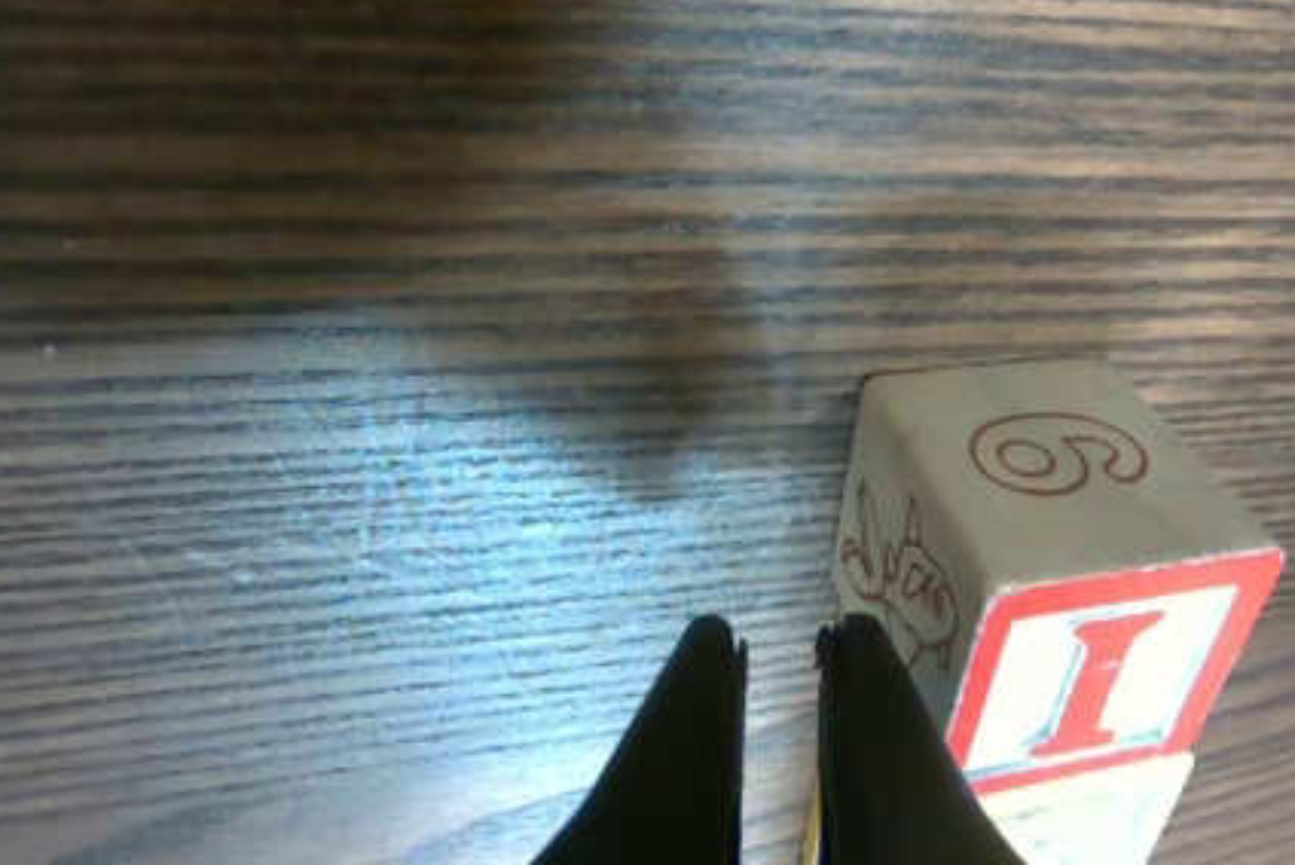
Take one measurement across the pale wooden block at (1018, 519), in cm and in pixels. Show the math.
Physical size ≈ 4.7 cm
Opposite edges: (911, 374), (1186, 748)
Apparent size = √((1186 - 911)² + (748 - 374)²) = 464 px
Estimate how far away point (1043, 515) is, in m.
0.087
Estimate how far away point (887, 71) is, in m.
0.086
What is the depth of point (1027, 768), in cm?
9.5
